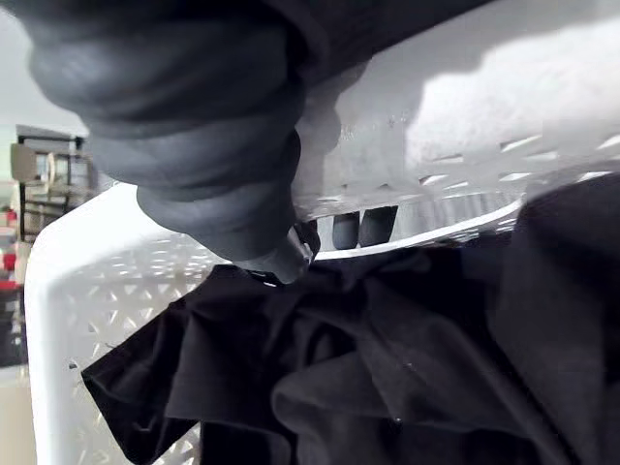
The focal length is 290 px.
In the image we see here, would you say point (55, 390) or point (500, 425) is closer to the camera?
point (500, 425)

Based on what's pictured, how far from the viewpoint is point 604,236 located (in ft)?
0.235

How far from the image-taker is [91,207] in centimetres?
12.0

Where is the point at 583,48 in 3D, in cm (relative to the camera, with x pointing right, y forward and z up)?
(4.6, 4.6, 3.2)

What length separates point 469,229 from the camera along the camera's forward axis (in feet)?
0.387

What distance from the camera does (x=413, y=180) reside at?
76 mm

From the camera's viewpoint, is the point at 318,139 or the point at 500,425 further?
the point at 500,425

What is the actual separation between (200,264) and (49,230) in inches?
2.84

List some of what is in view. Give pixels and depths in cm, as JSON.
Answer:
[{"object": "black cloth", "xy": [407, 368], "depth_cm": 12.1}]

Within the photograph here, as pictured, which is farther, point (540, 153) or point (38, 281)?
point (38, 281)

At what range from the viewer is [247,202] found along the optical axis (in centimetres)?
6.1

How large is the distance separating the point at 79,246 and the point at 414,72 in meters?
0.131

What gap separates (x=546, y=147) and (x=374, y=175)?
0.119ft

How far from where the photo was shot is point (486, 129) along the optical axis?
6.0cm

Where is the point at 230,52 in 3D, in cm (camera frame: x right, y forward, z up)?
(-1.0, 4.0, 2.6)

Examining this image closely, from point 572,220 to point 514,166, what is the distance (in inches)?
1.27

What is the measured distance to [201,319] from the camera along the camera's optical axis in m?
0.161

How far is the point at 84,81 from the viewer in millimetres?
40
